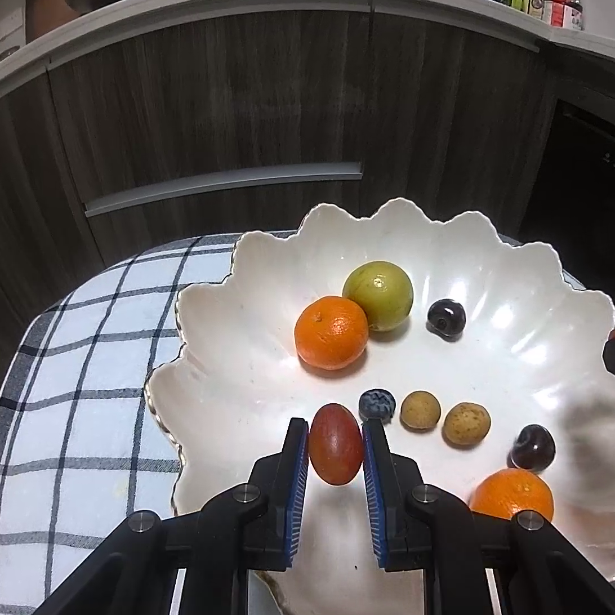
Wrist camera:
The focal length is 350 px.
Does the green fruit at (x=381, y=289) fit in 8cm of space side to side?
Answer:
yes
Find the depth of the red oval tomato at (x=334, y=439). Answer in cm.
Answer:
about 11.3cm
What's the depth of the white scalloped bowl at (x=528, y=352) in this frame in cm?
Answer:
about 22.3cm
